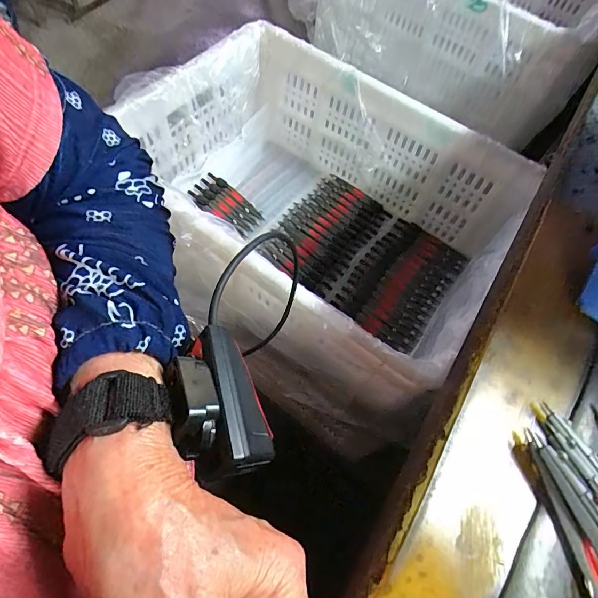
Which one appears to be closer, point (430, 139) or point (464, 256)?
point (430, 139)

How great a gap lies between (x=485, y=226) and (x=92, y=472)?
23.13 inches

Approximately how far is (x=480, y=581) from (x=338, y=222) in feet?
1.76

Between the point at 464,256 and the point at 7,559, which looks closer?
the point at 7,559

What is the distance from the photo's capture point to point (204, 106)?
22.06 inches

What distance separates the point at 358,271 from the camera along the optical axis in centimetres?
61.1

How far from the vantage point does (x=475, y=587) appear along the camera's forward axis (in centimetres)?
17.3

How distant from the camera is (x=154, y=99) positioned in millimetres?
488

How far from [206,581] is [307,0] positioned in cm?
91.8

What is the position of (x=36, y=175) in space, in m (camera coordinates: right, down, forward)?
(-0.136, -0.064, 0.200)

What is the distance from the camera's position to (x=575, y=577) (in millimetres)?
179

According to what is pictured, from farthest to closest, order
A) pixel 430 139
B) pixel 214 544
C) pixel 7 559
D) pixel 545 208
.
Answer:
pixel 430 139, pixel 545 208, pixel 7 559, pixel 214 544

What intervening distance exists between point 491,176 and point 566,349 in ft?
1.16

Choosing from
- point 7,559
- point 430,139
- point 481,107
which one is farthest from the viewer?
point 481,107

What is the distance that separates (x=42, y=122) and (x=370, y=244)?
1.635 ft

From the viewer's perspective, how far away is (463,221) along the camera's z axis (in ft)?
1.96

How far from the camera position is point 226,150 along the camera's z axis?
67.3 cm

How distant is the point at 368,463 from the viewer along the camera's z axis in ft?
1.36

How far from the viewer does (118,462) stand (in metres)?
0.14

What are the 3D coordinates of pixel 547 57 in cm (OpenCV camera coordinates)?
(38.6, -37.6, 62.8)

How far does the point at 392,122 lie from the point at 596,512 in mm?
517

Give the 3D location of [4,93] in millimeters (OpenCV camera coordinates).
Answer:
(-129, -90, 170)

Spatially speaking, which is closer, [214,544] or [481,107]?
[214,544]
